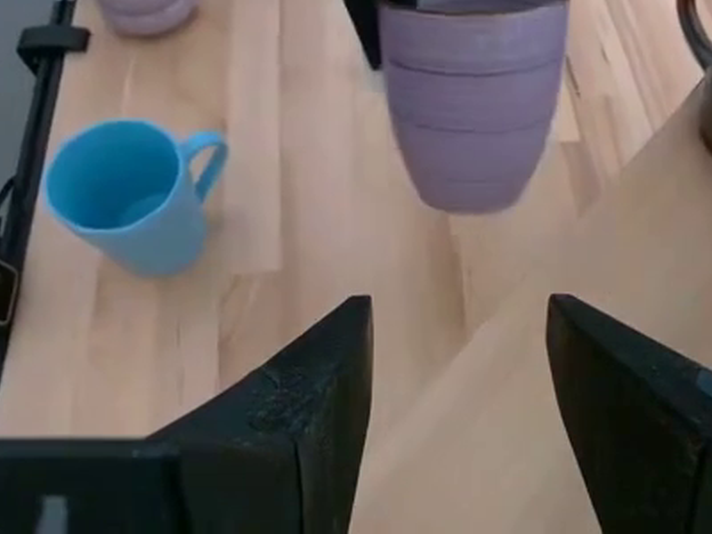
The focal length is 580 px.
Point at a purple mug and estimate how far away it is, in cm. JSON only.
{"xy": [474, 86], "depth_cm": 24.2}
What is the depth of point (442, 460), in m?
0.263
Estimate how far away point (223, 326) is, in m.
0.428
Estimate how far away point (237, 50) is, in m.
0.551
